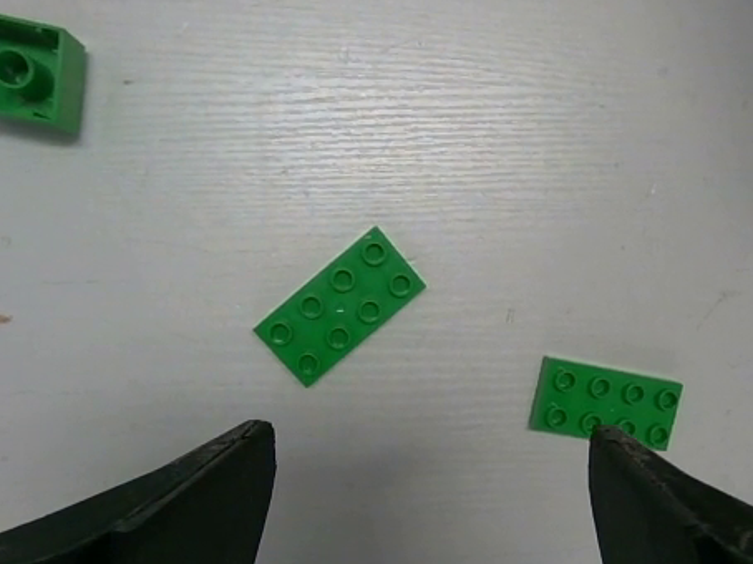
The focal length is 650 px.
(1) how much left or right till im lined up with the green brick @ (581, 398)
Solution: Right by 61 mm
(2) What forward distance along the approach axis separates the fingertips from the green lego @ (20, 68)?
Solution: 137 mm
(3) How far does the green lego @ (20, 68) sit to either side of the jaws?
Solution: Left by 145 mm
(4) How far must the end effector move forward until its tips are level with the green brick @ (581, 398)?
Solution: 87 mm
